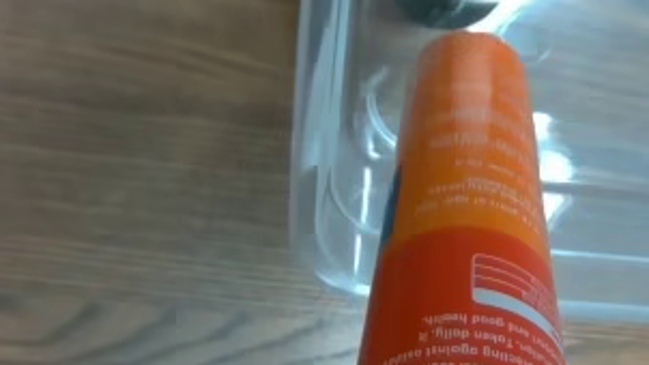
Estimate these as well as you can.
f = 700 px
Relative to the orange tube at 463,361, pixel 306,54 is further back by 191 mm.
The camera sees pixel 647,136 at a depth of 271 mm.
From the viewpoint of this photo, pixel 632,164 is 275 mm away.
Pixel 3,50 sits 278 mm from the camera.
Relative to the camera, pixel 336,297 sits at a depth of 301 mm.
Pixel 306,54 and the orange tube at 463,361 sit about 205 mm from each other.
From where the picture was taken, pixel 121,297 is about 307 mm away.
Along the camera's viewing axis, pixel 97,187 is 292 mm out.
